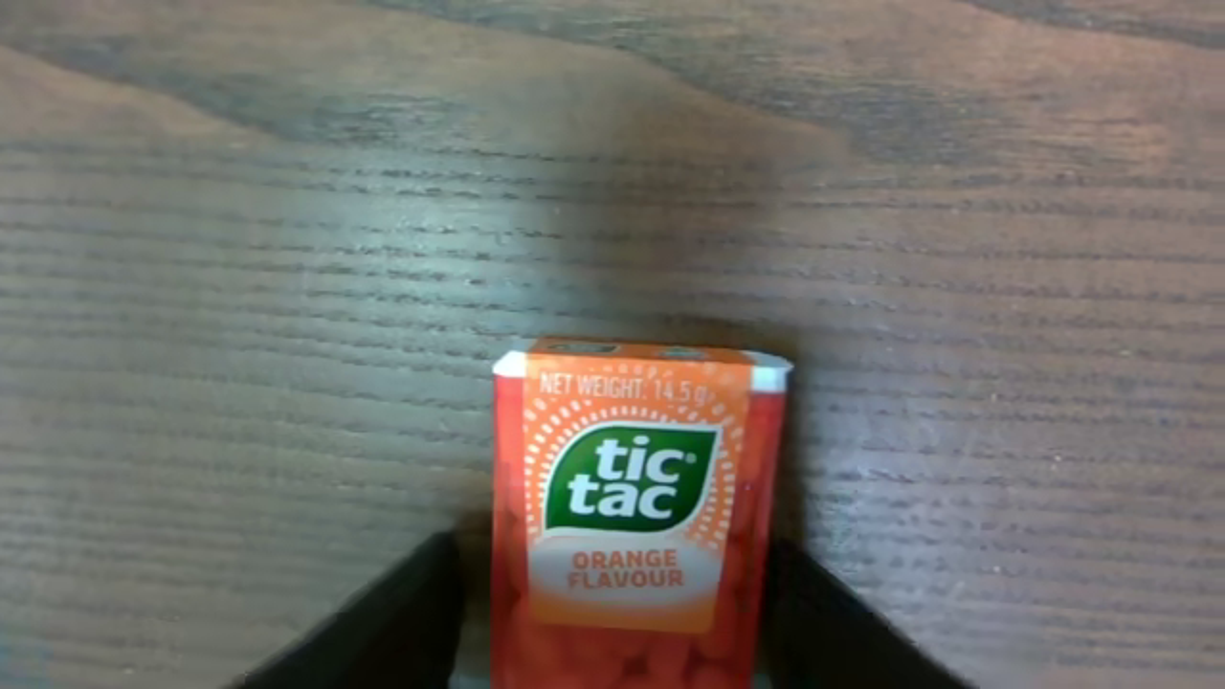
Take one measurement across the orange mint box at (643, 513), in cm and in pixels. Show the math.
Real span ≈ 3.5 cm
Edge pixels: (495, 512), (768, 515)
Span in the image = √((768 - 495)² + (515 - 512)²) = 273 px
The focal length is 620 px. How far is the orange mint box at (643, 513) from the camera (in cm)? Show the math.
Depth = focal length · real span / span in the image = 620 · 3.5 / 273 = 7.9 cm
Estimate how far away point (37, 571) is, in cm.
10.0
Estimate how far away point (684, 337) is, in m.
0.094
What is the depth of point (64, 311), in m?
0.095
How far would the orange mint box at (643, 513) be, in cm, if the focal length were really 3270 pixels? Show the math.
Depth = focal length · real span / span in the image = 3270 · 3.5 / 273 = 41.9 cm
